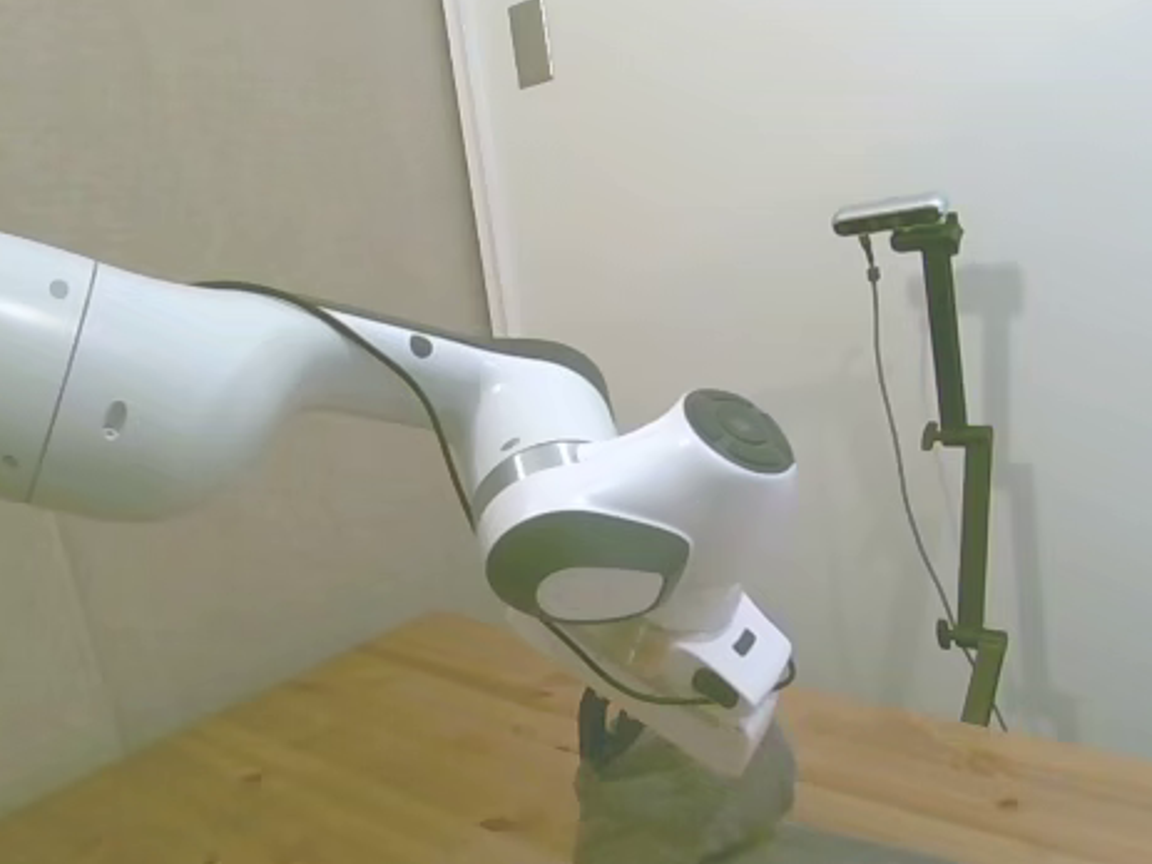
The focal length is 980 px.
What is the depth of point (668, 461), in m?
0.511
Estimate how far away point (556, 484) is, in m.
0.508
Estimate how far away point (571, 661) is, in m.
0.690
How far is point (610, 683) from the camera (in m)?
0.679
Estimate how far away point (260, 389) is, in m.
0.428
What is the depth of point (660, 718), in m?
0.670
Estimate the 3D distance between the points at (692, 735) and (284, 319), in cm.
38.0
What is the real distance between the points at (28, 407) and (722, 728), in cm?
44.5
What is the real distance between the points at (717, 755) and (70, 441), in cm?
44.7
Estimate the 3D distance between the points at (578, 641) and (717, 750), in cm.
11.9
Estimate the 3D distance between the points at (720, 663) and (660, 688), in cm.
7.0
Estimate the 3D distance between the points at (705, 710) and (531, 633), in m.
0.136
